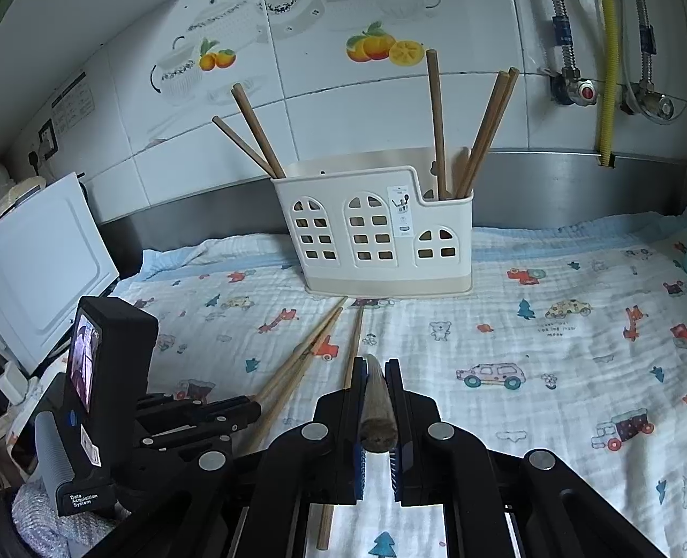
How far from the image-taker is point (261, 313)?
0.38m

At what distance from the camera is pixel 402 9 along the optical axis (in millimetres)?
313

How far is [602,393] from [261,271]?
1.410 feet

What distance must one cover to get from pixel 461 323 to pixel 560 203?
0.855ft

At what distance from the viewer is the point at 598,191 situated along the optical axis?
35.7cm

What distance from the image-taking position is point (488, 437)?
0.19m

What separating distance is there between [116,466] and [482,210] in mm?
472

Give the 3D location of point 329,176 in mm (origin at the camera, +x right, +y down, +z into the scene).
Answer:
(-14, -92, 290)

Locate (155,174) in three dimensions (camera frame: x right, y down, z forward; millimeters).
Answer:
(-353, -193, 519)

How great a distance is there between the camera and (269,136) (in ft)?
1.48

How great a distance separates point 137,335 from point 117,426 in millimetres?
48

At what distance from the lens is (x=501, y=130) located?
37.7 cm

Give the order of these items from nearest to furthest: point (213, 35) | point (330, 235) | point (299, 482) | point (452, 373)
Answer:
point (299, 482) → point (452, 373) → point (330, 235) → point (213, 35)

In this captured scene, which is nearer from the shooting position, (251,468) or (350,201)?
(251,468)

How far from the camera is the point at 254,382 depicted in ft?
0.94

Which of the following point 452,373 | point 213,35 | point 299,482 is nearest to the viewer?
point 299,482

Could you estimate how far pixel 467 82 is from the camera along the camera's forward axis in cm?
35.1

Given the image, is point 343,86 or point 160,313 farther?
point 160,313

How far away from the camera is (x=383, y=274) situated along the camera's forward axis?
0.34 meters

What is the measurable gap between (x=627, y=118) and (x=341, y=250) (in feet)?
1.51

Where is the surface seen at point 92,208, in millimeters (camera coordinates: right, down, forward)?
(-590, -165, 595)

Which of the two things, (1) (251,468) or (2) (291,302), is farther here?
(2) (291,302)

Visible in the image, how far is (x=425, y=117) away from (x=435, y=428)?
1.360 ft
